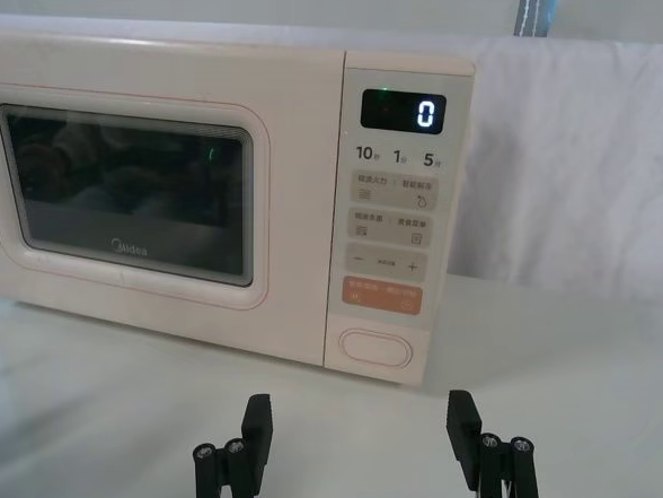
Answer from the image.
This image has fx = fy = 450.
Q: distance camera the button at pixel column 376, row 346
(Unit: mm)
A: 343
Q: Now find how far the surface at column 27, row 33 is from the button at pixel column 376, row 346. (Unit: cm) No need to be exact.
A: 34
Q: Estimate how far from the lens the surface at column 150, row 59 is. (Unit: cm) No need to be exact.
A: 31
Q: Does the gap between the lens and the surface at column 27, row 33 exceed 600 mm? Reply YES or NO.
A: NO
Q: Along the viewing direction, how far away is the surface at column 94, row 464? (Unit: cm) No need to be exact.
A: 28
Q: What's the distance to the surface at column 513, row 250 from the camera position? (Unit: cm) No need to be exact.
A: 65
